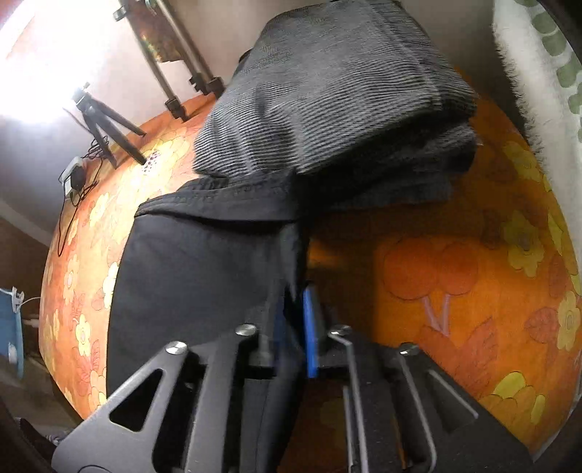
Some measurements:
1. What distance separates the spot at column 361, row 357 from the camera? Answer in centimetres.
The distance between the lens and the spot at column 361, row 357 is 6.5 centimetres.
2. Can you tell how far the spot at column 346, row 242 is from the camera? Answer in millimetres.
The camera is separated from the spot at column 346, row 242 by 175 millimetres.
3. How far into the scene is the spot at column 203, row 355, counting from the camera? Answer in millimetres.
The spot at column 203, row 355 lies at roughly 67 millimetres from the camera.
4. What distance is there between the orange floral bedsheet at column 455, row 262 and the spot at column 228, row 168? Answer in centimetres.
Measured point to point, the orange floral bedsheet at column 455, row 262 and the spot at column 228, row 168 are 18.9 centimetres apart.
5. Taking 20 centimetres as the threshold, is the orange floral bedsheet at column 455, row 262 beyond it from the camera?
no
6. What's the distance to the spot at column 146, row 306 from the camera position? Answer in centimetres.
The spot at column 146, row 306 lies at roughly 14.8 centimetres from the camera.
